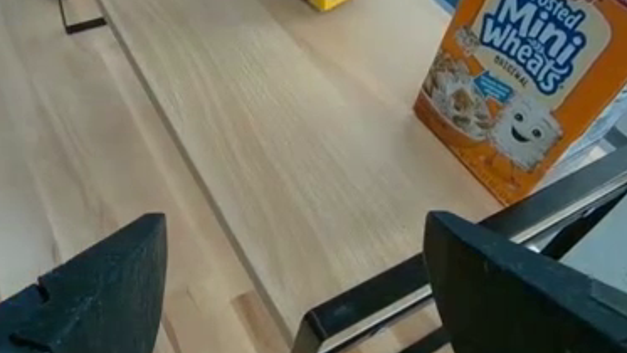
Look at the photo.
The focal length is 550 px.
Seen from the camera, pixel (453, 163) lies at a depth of 11.0in.
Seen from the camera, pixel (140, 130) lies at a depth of 17.4in.
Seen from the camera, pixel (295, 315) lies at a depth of 8.6in.
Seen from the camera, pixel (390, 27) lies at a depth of 13.2in.
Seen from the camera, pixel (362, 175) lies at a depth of 10.4in.
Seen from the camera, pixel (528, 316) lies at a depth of 3.0in.
